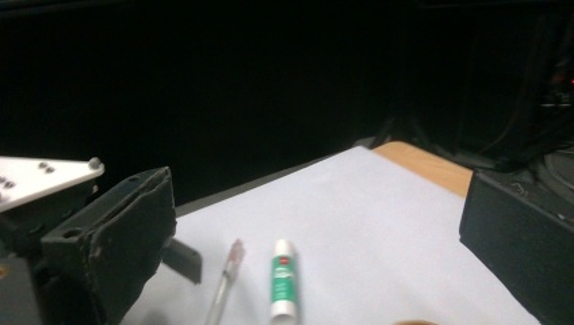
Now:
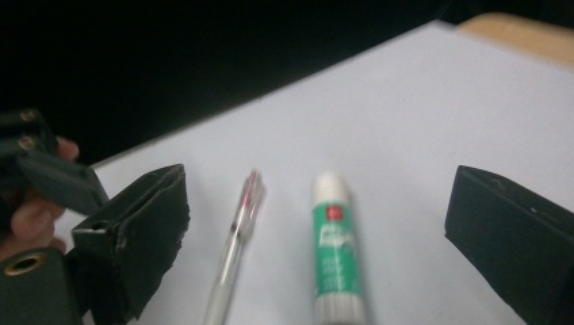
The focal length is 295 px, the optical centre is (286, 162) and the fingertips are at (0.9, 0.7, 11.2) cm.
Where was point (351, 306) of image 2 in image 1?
[289, 307]
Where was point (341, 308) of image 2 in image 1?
[283, 307]
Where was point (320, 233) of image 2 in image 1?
[275, 271]
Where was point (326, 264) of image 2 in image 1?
[277, 286]
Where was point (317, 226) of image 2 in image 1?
[274, 268]
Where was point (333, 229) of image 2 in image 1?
[283, 269]
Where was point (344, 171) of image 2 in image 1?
[294, 240]
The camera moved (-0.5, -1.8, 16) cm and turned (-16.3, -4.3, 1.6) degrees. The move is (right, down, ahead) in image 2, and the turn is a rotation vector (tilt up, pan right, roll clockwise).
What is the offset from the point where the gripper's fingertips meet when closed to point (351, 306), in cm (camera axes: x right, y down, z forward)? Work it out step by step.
Same point in image 1: (289, 307)
Lens distortion: small
Corrected for the turn = (289, 307) rotated by (16.3, 4.3, -1.6) degrees = (313, 213)
Shift in y = 213 - 306 = -93 px
Pixels from centre = 213 - 162 = 51 px
Depth = (focal length * move down - pixels from centre * move ahead) / shift = (295 * (-1.8) - 51 * 16) / (-93) = (-531 - 816) / (-93) = -1347 / (-93) = 14.5 cm
Right of the camera = (x - centre x) * depth / focal length = (351 - 286) * 14.5 / 295 = 3.2 cm
Down from the camera = (y - centre y) * depth / focal length = (306 - 162) * 14.5 / 295 = 7.1 cm
Offset = (right, down, depth) - fingertips = (3.2, 7.1, 14.5) - (0.9, 0.7, 11.2) = (2.3, 6.4, 3.3) cm
Between the fingers? no
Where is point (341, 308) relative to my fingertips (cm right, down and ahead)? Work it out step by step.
Same point in image 1: (283, 307)
Lens distortion: small
Corrected for the turn = (283, 307) rotated by (16.3, 4.3, -1.6) degrees = (307, 213)
Shift in y = 213 - 308 = -95 px
Pixels from centre = 213 - 162 = 51 px
Depth = (focal length * move down - pixels from centre * move ahead) / shift = (295 * (-1.8) - 51 * 16) / (-95) = (-531 - 816) / (-95) = -1347 / (-95) = 14.2 cm
Right of the camera = (x - centre x) * depth / focal length = (341 - 286) * 14.2 / 295 = 2.6 cm
Down from the camera = (y - centre y) * depth / focal length = (308 - 162) * 14.2 / 295 = 7.0 cm
Offset = (right, down, depth) - fingertips = (2.6, 7.0, 14.2) - (0.9, 0.7, 11.2) = (1.7, 6.3, 3.0) cm
Between the fingers? no
